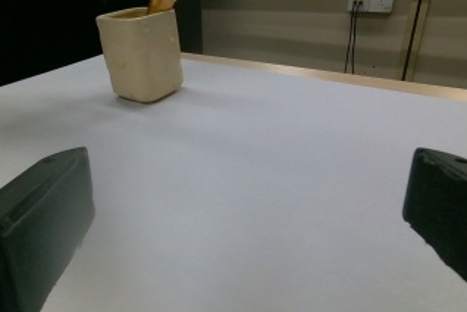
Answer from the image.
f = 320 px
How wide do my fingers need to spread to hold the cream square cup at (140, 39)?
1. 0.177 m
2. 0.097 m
2

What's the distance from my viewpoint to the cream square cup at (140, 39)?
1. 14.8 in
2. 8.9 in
1

